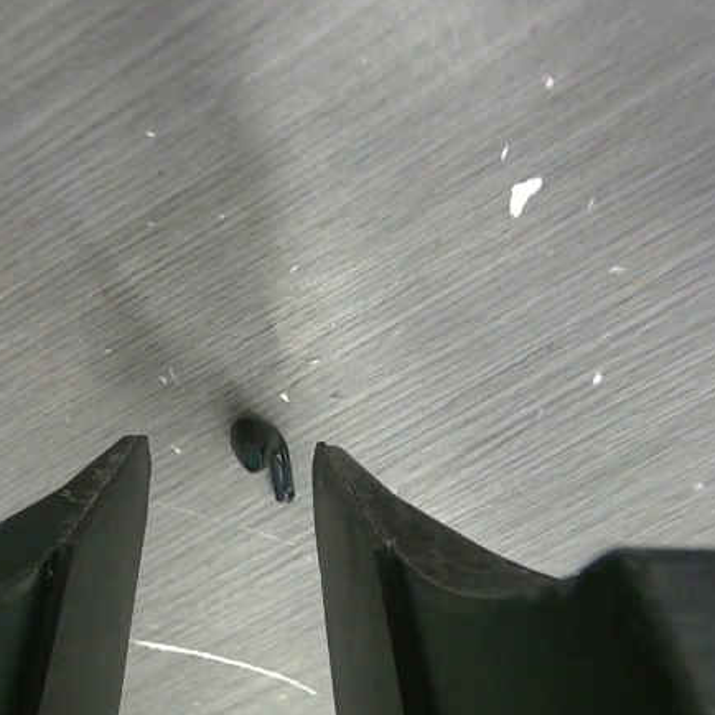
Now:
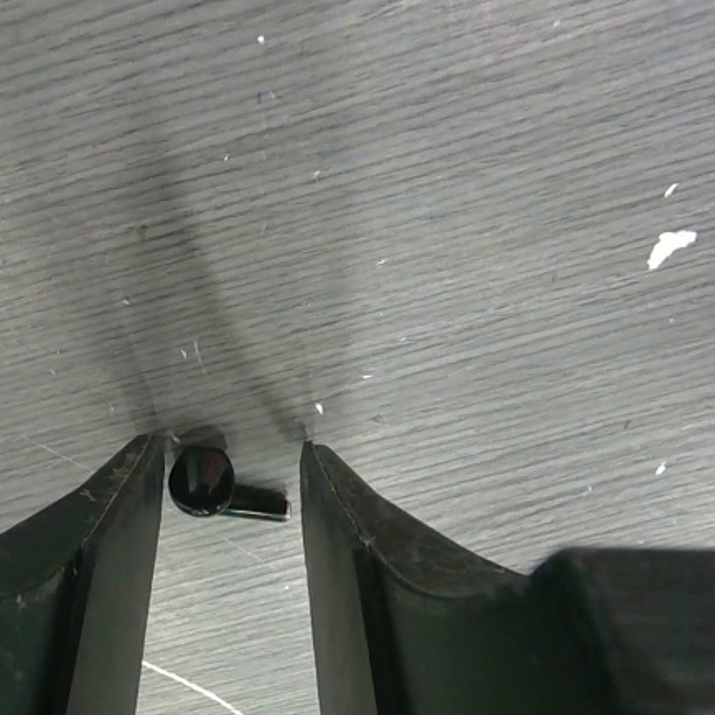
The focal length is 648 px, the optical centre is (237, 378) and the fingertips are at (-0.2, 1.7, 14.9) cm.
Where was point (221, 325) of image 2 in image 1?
[186, 350]
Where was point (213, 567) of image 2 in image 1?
[242, 555]
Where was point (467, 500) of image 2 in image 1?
[437, 445]
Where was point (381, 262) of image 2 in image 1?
[294, 269]
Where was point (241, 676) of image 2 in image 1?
[297, 651]
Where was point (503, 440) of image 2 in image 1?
[448, 387]
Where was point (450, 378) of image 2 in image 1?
[384, 345]
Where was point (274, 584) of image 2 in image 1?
[297, 558]
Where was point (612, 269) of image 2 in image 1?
[483, 224]
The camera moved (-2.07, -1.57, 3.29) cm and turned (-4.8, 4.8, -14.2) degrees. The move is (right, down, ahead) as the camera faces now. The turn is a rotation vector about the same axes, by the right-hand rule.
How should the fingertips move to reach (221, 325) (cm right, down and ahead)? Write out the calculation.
In image 1: (186, 350)
Lens distortion: small
Without the rotation = (186, 350) rotated by (4.8, -4.8, 14.2) degrees = (146, 277)
Parallax in x = 146 - 221 = -75 px
Pixels from centre = 146 - 237 = -91 px
Depth = (focal length * move right - pixels from centre * move ahead) / parallax = (648 * (-2.07) - (-91) * 3.29) / (-75) = (-1341.36 - (-299.39)) / (-75) = -1041.97 / (-75) = 13.9 cm
Right of the camera = (x - centre x) * depth / focal length = (221 - 237) * 13.9 / 648 = -0.3 cm
Down from the camera = (y - centre y) * depth / focal length = (325 - 378) * 13.9 / 648 = -1.1 cm
Offset = (right, down, depth) - fingertips = (-0.3, -1.1, 13.9) - (-0.2, 1.7, 14.9) = (-0.1, -2.8, -1.0) cm
Between the fingers? no
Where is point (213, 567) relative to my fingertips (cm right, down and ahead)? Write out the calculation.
In image 1: (242, 555)
Lens distortion: small
Without the rotation = (242, 555) rotated by (4.8, -4.8, 14.2) degrees = (152, 488)
Parallax in y = 488 - 567 = -79 px
Pixels from centre = 488 - 378 = 110 px
Depth = (focal length * move down - pixels from centre * move ahead) / parallax = (648 * (-1.57) - 110 * 3.29) / (-79) = (-1017.36 - 361.9) / (-79) = -1379.26 / (-79) = 17.5 cm
Right of the camera = (x - centre x) * depth / focal length = (213 - 237) * 17.5 / 648 = -0.6 cm
Down from the camera = (y - centre y) * depth / focal length = (567 - 378) * 17.5 / 648 = 5.1 cm
Offset = (right, down, depth) - fingertips = (-0.6, 5.1, 17.5) - (-0.2, 1.7, 14.9) = (-0.4, 3.4, 2.6) cm
Between the fingers? no
